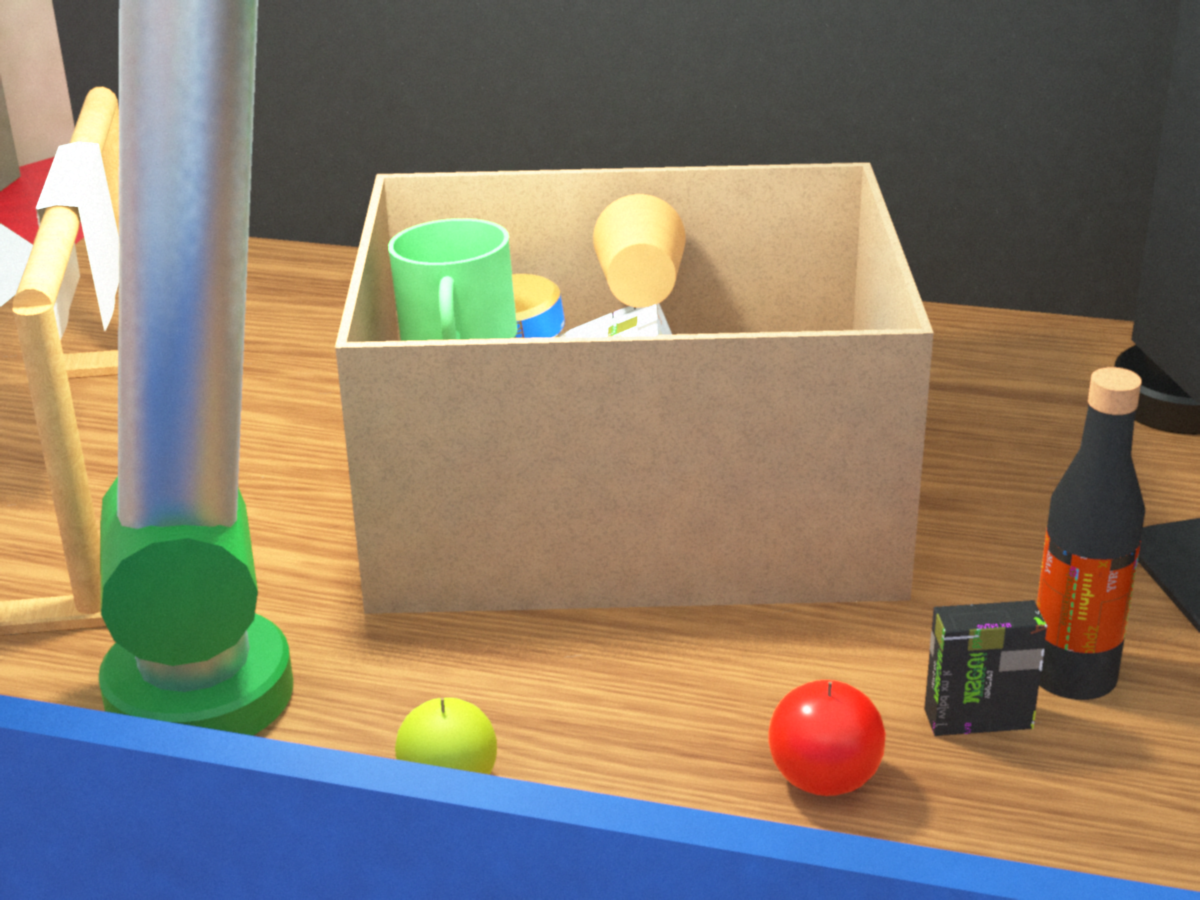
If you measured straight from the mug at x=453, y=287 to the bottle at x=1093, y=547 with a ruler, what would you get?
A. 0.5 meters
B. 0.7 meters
A. 0.5 meters
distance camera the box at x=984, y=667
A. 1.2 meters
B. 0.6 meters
A. 1.2 meters
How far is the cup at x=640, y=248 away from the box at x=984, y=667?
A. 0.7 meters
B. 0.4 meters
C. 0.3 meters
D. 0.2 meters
B. 0.4 meters
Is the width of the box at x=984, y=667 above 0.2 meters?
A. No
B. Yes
A. No
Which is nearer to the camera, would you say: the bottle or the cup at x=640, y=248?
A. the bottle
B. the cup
A. the bottle
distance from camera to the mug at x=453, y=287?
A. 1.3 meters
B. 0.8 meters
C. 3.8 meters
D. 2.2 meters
A. 1.3 meters
